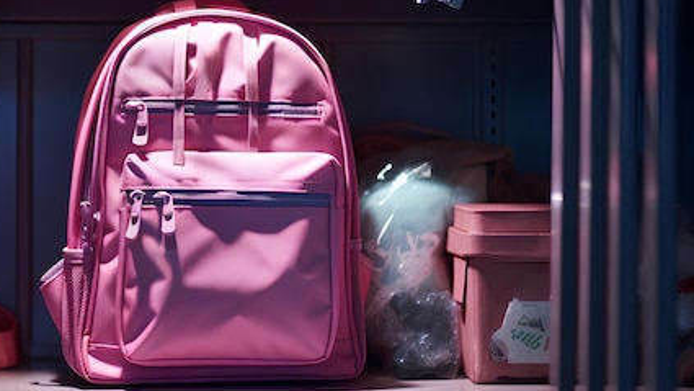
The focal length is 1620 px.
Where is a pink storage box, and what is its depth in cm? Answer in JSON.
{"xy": [503, 290], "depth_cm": 176.0}
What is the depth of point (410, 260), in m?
1.84
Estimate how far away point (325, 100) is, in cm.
176.6
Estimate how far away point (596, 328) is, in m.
1.59
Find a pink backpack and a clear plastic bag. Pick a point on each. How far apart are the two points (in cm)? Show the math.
Pink backpack: pixel (211, 210), depth ≈ 170.5 cm
Clear plastic bag: pixel (412, 274), depth ≈ 184.1 cm
Offset across the image ≈ 24.0 cm
Depth offset = 184.1 − 170.5 = 13.6 cm
Straight-line distance = √(offset across the image² + depth offset²) = √(24.0² + 13.6²) = 27.6 cm
